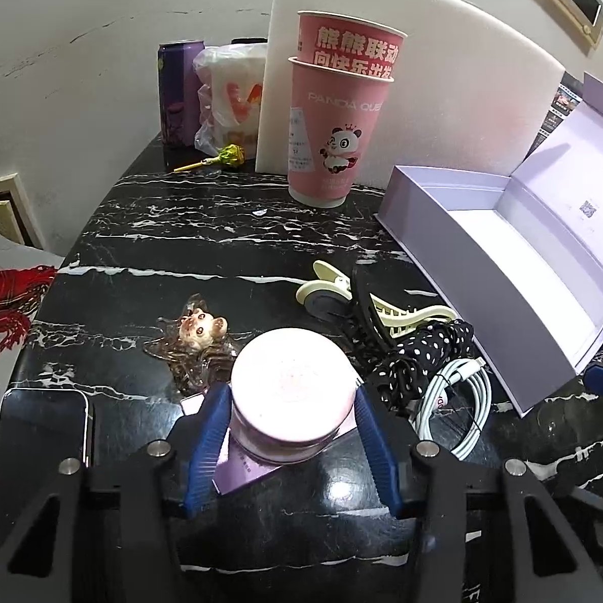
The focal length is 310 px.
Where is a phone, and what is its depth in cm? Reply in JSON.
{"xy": [44, 426], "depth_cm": 12.2}
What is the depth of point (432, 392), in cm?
14.9
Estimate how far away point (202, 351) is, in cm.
14.0
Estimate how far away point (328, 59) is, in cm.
16.9
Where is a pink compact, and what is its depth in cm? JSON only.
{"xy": [292, 378], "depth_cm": 11.6}
